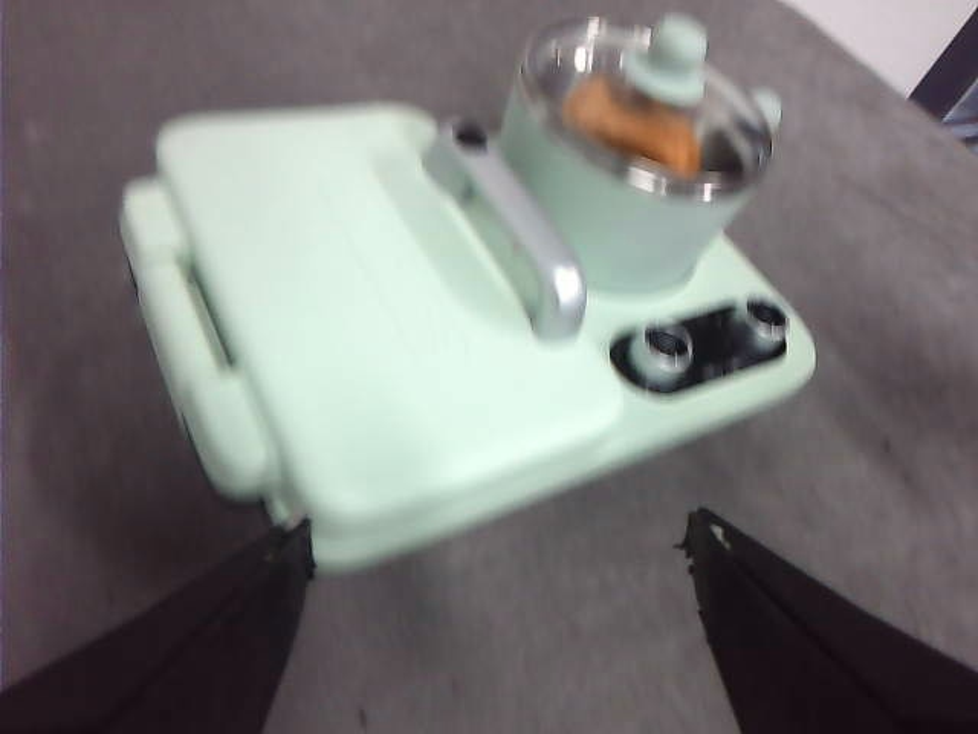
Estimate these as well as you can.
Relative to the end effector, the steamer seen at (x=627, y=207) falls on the right.
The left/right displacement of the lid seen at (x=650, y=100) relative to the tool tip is 8.4 cm to the right.
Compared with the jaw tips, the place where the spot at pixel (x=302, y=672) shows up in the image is lower.
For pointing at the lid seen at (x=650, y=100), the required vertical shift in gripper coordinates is up.
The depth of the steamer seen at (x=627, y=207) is 36.9 cm.
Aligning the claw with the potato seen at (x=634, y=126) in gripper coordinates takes 7.6 cm to the right and 6.1 cm up.
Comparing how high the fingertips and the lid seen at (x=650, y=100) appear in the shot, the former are lower.
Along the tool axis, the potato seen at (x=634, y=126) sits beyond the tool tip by 31.6 cm.
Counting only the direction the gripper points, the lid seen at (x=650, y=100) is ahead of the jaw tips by 32.0 cm.
